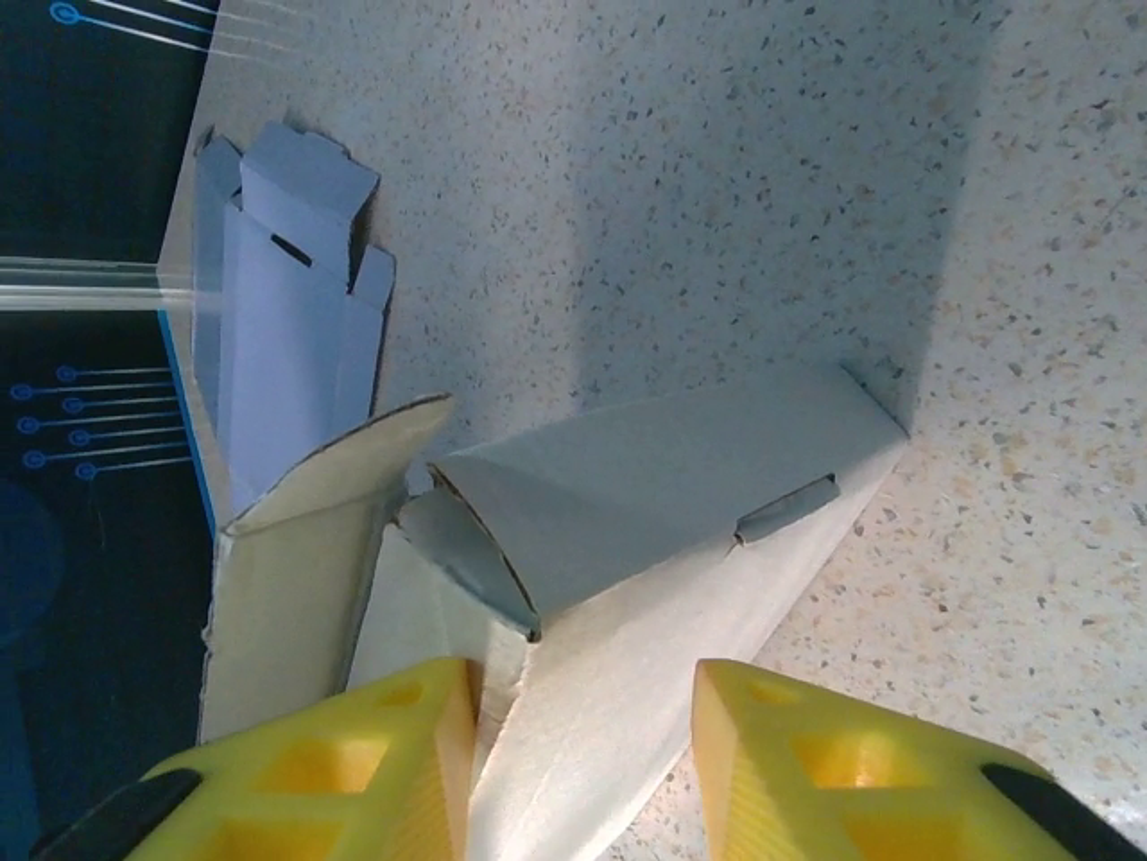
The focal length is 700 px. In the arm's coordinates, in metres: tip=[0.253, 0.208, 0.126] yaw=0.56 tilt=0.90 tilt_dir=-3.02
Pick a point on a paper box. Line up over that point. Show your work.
Paper box: pixel (606, 547)
Where the gripper would land: (586, 698)
Gap right in the image ≈ -0.002 m
Gap up in the image ≈ 0.019 m
Image right, in the arm's axes = (cos(yaw), sin(yaw)) = (cos(0.56), sin(0.56)) = (0.847, 0.531)
Image up, in the arm's axes = (-sin(yaw), cos(yaw)) = (-0.531, 0.847)
Move = gap right × image right + gap up × image up = -0.002 × (0.847, 0.531) + 0.019 × (-0.531, 0.847) = (-0.012, 0.015) m
Goal = tip + move = (0.253, 0.208) + (-0.012, 0.015) = (0.241, 0.223) m
Length of the move = √((-0.012)² + 0.015²) = 0.019 m
Lined up already (within 0.02 m)? 0.019 < 0.02, so yes
